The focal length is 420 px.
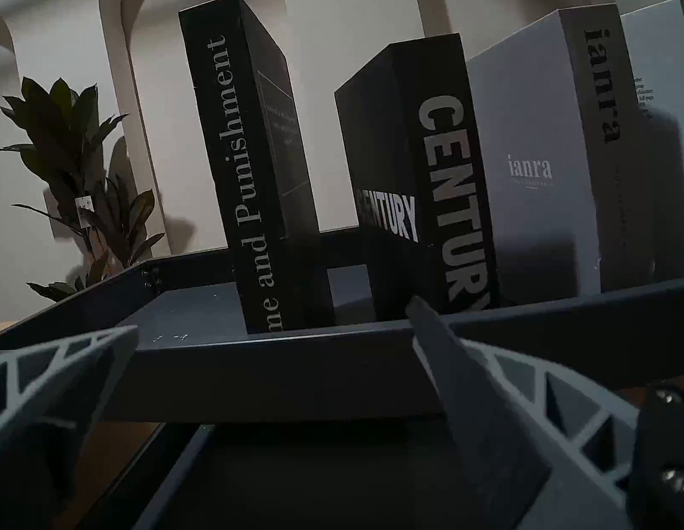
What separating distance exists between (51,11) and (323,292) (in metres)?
2.008

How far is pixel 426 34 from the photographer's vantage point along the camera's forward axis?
65.44 inches

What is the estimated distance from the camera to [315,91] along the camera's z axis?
1545mm

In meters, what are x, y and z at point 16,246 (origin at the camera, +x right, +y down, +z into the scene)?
(-1.742, -0.068, 1.918)

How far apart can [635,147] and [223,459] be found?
0.610 metres

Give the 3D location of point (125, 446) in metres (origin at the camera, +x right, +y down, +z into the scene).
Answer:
(-0.295, 0.261, 0.538)

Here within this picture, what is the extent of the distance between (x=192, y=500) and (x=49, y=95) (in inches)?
57.87

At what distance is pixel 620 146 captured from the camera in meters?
0.244

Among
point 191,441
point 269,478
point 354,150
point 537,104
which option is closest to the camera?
point 537,104

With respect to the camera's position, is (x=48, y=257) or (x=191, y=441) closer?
(x=191, y=441)

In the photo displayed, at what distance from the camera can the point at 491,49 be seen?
30.2 cm

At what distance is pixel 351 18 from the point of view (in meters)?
1.476

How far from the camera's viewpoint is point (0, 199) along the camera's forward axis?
185.4 cm

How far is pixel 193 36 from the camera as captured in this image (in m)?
0.223

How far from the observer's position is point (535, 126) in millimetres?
283

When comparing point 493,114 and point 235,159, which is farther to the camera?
point 493,114

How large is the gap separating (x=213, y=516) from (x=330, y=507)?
149 mm

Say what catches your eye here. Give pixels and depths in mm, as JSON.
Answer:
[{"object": "grey ianra", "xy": [529, 162], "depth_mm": 305}]
